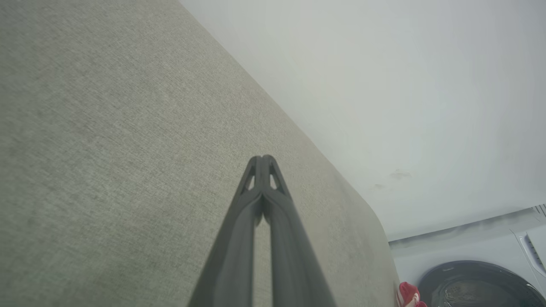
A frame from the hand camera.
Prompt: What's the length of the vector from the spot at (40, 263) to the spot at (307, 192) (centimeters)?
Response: 31.3

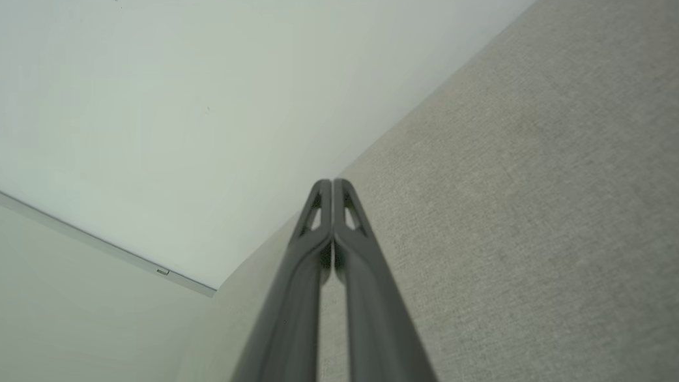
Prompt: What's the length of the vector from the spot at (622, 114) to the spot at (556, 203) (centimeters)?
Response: 7.3

